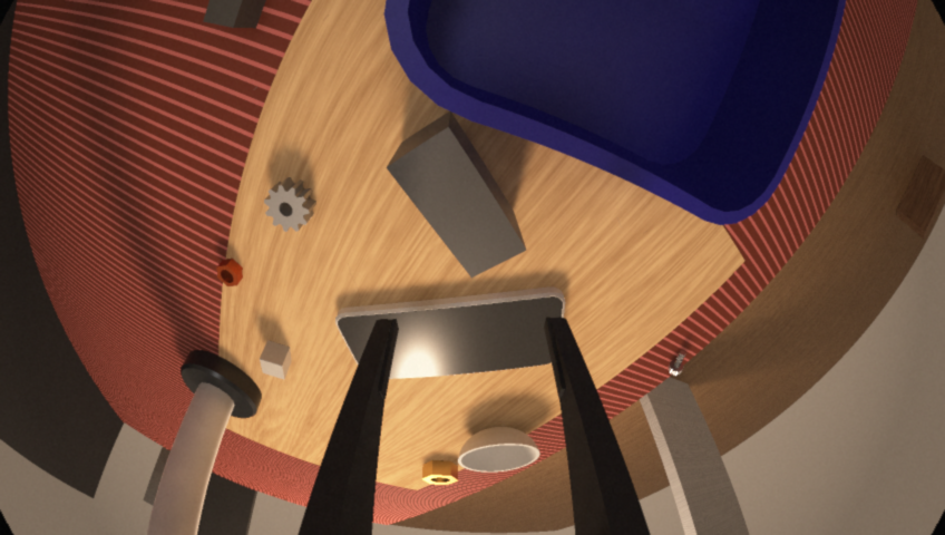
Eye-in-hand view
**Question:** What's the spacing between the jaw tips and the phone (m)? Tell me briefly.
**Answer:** That's about 0.069 meters.

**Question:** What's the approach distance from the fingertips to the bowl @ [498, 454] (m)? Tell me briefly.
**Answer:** 0.038 meters from the fingertips.

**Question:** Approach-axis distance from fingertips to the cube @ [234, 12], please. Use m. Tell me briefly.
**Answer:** About 0.032 meters, forward only.

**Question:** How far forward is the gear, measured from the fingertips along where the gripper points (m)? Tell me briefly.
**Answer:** I'd say 0.040 meters.

